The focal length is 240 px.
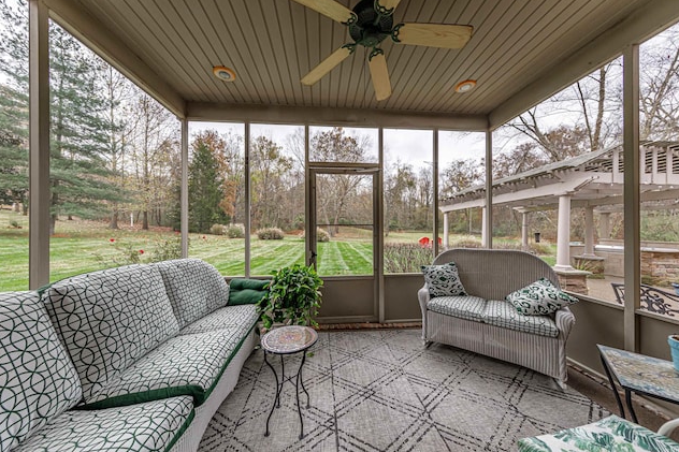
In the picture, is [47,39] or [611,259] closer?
[47,39]

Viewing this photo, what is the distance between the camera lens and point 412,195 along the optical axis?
11.4 feet

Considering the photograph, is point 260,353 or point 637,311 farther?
point 260,353

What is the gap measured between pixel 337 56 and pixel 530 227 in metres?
2.83

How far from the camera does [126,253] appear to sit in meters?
2.29

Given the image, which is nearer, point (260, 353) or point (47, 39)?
point (47, 39)

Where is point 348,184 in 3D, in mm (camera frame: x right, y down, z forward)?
(129, -590, 3388)

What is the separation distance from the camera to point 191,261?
244 cm

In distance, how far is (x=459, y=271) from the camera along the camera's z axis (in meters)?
2.89

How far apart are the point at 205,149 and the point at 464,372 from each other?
383 centimetres

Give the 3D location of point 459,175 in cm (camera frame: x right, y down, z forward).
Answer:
(172, -73, 347)

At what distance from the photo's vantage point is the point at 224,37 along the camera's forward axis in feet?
6.59

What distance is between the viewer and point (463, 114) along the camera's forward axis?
343 centimetres

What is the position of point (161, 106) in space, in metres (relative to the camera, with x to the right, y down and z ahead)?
(-1.99, -1.34, 2.71)

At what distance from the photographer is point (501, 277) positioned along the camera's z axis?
268 centimetres

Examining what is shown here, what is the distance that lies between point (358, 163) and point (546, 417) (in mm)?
3017

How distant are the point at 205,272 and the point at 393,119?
302 centimetres

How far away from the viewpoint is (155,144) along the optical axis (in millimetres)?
2626

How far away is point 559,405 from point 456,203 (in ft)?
7.68

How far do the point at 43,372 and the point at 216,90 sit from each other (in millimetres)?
2886

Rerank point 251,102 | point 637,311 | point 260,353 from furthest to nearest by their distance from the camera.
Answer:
point 251,102
point 260,353
point 637,311

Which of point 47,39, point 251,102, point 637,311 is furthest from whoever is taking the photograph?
point 251,102

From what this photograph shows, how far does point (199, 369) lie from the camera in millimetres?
1370
